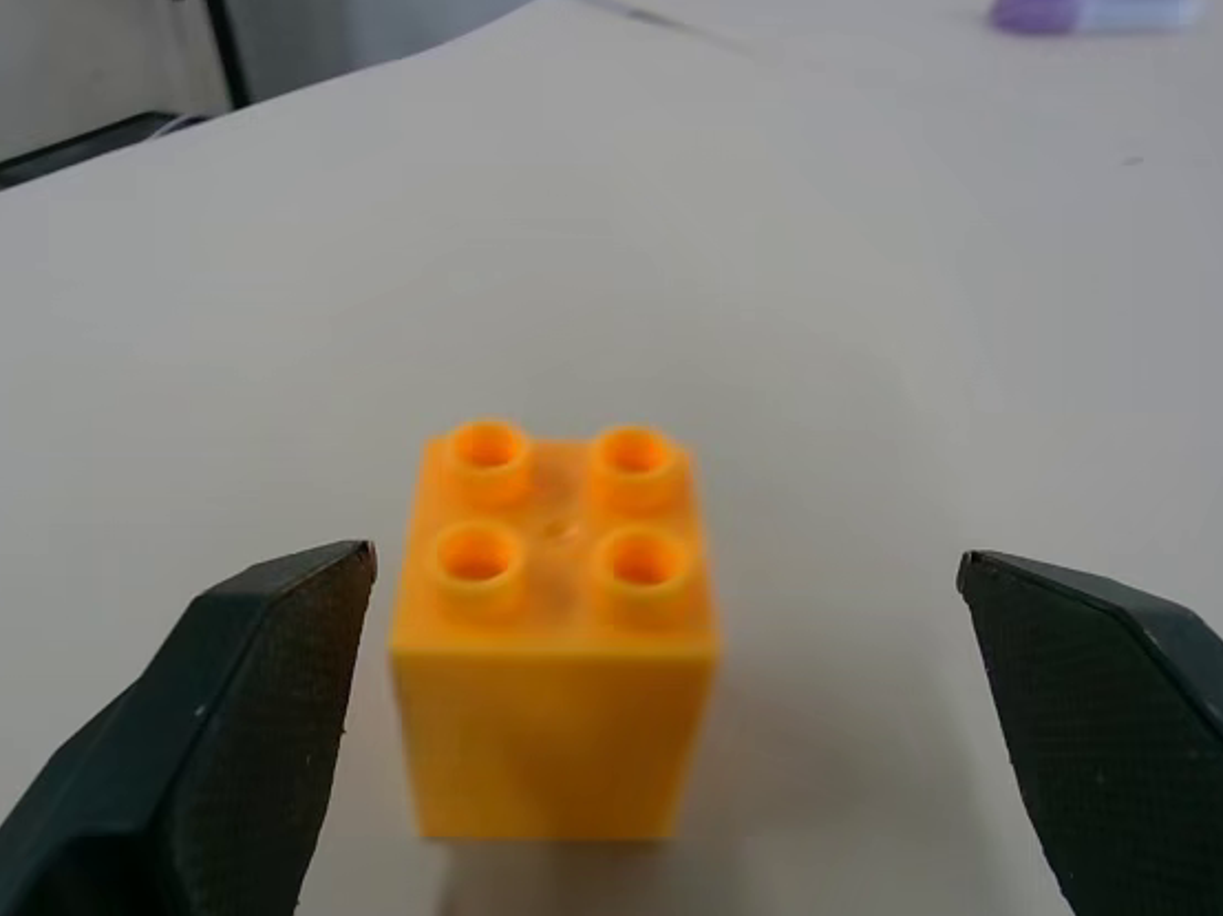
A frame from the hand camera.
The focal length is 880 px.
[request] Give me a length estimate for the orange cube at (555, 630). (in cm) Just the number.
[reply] 4.9
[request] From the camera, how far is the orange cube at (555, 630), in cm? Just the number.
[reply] 8.6
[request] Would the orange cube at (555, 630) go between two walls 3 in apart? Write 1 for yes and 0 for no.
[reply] 1
